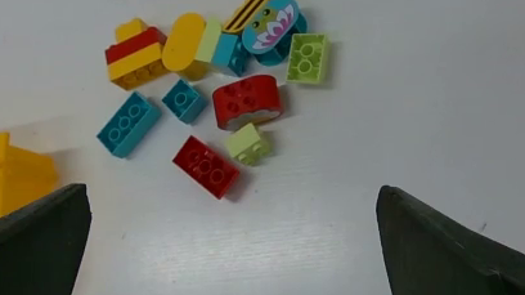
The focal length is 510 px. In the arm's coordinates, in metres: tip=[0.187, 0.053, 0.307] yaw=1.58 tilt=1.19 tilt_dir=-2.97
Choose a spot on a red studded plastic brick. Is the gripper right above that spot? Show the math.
Red studded plastic brick: at (206, 166)
Where the gripper would land: (383, 255)
Gap right in the picture ≈ -0.152 m
Gap up in the picture ≈ 0.080 m
Picture right, in the arm's axes = (cos(yaw), sin(yaw)) = (cos(1.58), sin(1.58)) = (-0.009, 1.000)
Picture up, in the arm's axes = (-sin(yaw), cos(yaw)) = (-1.000, -0.009)
Move = gap right · picture right + gap up · picture up = -0.152 · (-0.009, 1.000) + 0.080 · (-1.000, -0.009) = (-0.079, -0.153) m
New position = tip + move = (0.187, 0.053) + (-0.079, -0.153) = (0.108, -0.100) m
Length of the move = √((-0.079)² + (-0.153)²) = 0.172 m
Lined up (within 0.02 m)? 0.172 ≥ 0.02, so no
